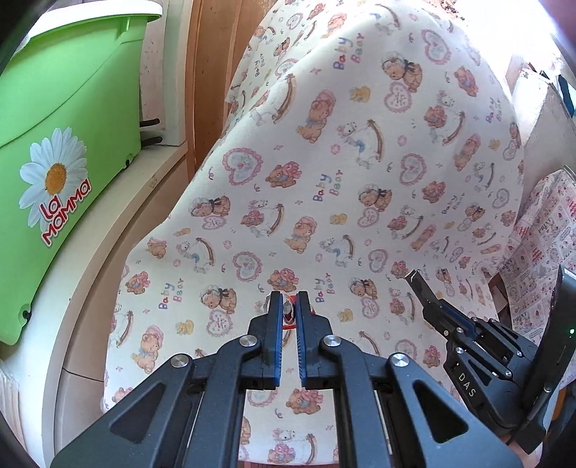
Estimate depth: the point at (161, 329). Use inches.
Around 7.0 inches.
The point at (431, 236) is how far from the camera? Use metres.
That's 0.256 metres.
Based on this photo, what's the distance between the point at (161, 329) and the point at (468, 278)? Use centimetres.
47.4 centimetres
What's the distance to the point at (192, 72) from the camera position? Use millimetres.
Estimated at 373 millimetres.
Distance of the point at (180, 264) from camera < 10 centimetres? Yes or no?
no
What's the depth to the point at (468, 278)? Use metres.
Estimated at 0.301 metres.
